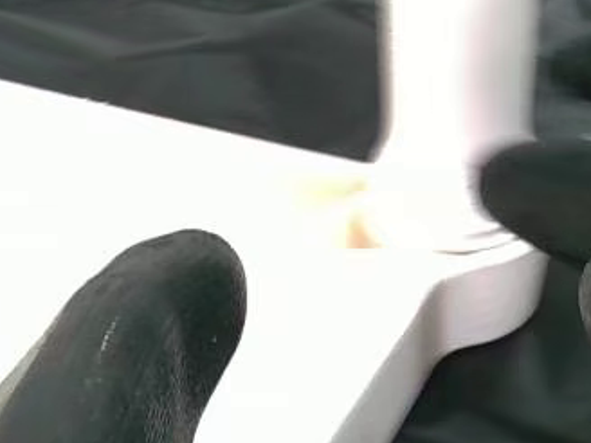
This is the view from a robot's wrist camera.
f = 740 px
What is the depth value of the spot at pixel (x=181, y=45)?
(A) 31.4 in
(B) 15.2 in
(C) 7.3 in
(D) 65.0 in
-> B
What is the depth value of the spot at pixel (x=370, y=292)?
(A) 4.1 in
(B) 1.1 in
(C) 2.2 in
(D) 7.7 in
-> D
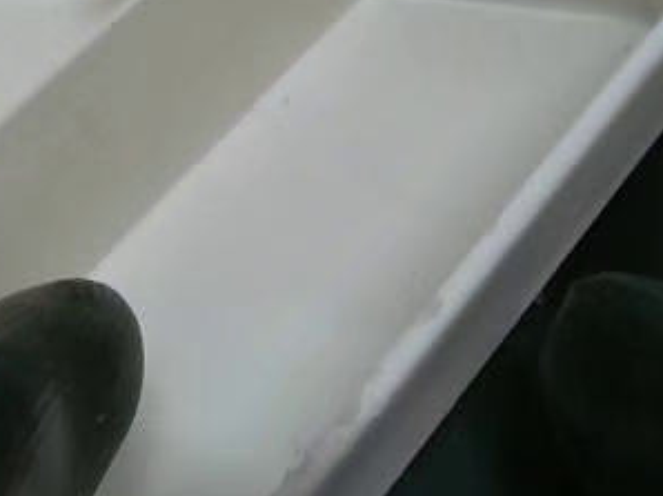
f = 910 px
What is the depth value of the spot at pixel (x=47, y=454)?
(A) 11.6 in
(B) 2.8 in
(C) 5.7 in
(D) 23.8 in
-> B
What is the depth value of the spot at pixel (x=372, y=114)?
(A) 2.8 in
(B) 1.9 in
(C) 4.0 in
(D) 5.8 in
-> D
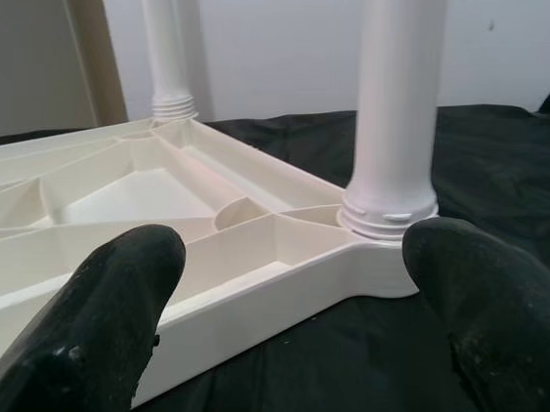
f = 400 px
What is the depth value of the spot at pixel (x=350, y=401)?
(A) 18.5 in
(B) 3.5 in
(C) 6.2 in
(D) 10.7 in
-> C
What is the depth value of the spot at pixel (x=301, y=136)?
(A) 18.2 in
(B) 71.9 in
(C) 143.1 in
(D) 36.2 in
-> A
